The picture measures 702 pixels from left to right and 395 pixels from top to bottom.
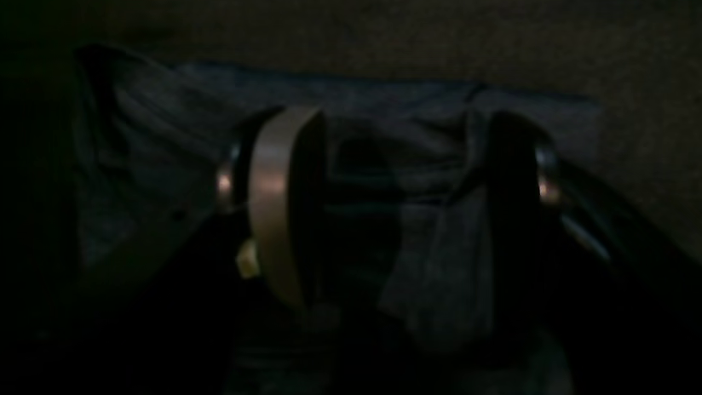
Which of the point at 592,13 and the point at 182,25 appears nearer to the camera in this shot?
the point at 592,13

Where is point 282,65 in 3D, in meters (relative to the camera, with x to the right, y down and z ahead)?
(-0.028, -0.055, 0.197)

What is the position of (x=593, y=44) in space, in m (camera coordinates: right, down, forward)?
(0.076, -0.048, 0.137)

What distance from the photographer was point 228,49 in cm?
21.1

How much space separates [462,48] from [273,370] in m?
0.135

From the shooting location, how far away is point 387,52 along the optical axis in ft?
0.566

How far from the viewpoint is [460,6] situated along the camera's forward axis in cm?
15.7

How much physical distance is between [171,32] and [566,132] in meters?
0.186

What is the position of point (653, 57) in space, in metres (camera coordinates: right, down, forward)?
(0.090, -0.042, 0.129)

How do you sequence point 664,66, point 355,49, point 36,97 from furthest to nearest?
point 36,97, point 355,49, point 664,66

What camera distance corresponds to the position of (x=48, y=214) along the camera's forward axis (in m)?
0.284

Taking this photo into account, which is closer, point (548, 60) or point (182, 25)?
point (548, 60)

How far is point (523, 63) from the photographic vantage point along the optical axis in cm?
14.8

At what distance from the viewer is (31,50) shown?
0.286m

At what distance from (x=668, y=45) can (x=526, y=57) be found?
0.041 meters

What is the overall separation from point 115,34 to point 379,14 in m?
0.150

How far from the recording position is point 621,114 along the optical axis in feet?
0.440

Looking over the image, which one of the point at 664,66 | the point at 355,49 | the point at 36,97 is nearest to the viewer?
the point at 664,66

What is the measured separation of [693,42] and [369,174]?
102mm

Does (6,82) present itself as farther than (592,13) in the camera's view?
Yes

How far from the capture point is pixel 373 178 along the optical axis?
144mm

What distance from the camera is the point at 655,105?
0.129 meters

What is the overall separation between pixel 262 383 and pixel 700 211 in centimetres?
16.0
